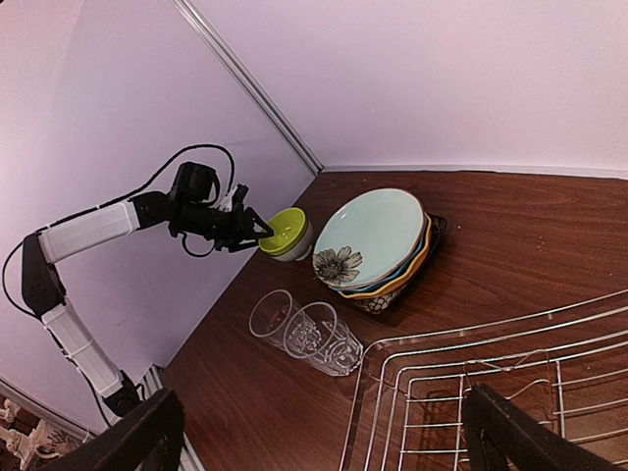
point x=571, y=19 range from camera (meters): 0.273
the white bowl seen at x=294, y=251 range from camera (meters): 0.648
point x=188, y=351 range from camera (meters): 0.703
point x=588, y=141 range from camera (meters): 0.382
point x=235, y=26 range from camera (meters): 0.679
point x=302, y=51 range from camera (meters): 0.634
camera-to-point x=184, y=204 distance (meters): 0.556
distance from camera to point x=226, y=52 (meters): 0.758
